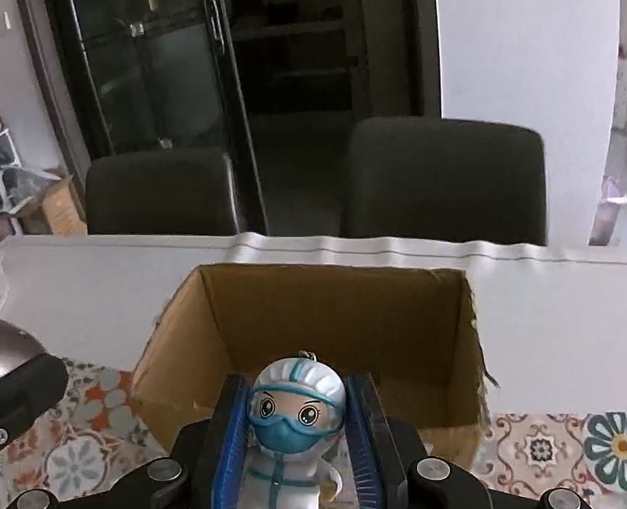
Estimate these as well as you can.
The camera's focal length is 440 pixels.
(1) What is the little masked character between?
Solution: Your gripper's two fingers
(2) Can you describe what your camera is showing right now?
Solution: My gripper is holding a small figurine in a white outfit and blue face mask in front of an open cardboard box on a table, with two dark chairs behind it.
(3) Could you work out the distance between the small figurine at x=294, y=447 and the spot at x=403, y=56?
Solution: 1.56 metres
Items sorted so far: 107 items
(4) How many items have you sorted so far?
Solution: 107 items
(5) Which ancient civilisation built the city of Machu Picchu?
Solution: Machu Picchu was built by the Inca.
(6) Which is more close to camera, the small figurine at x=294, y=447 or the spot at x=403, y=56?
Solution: the small figurine at x=294, y=447
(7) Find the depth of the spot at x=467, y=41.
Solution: 1.17 metres
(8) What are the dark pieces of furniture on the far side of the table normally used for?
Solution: Sitting on
